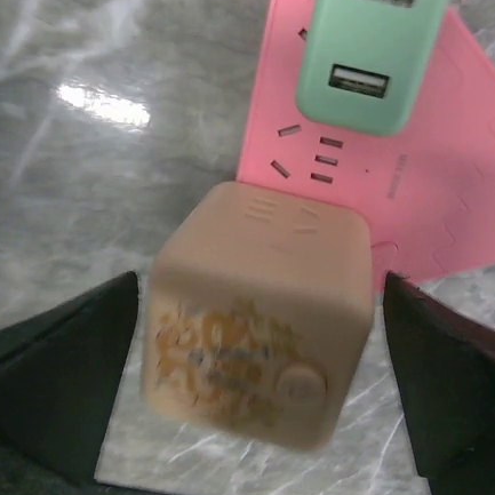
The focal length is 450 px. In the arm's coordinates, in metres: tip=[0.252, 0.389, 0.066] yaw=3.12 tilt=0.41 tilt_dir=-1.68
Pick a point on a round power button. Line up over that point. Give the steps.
Round power button: at (302, 385)
Spot straight below the gripper: (258, 285)
Error right in the picture ≈ 0.011 m
Error up in the picture ≈ -0.003 m
Picture right, in the arm's axes = (cos(yaw), sin(yaw)) = (cos(3.12), sin(3.12)) = (-1.000, 0.022)
Picture up, in the arm's axes = (-sin(yaw), cos(yaw)) = (-0.022, -1.000)
Move = error right × picture right + error up × picture up = 0.011 × (-1.000, 0.022) + (-0.003) × (-0.022, -1.000) = (-0.011, 0.003) m
New position = tip + move = (0.252, 0.389) + (-0.011, 0.003) = (0.241, 0.392) m
Distance to move = √((-0.011)² + 0.003²) = 0.011 m
Lined up already (within 0.02 m)? 0.011 < 0.02, so yes
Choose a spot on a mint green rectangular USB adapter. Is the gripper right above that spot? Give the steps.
Mint green rectangular USB adapter: at (381, 6)
Spot straight below the gripper: (258, 285)
Error right in the picture ≈ 0.026 m
Error up in the picture ≈ 0.083 m
Picture right, in the arm's axes = (cos(yaw), sin(yaw)) = (cos(3.12), sin(3.12)) = (-1.000, 0.022)
Picture up, in the arm's axes = (-sin(yaw), cos(yaw)) = (-0.022, -1.000)
Move = error right × picture right + error up × picture up = 0.026 × (-1.000, 0.022) + 0.083 × (-0.022, -1.000) = (-0.028, -0.082) m
New position = tip + move = (0.252, 0.389) + (-0.028, -0.082) = (0.224, 0.307) m
Distance to move = √((-0.028)² + (-0.082)²) = 0.087 m
Lined up (within 0.02 m)? 0.087 ≥ 0.02, so no
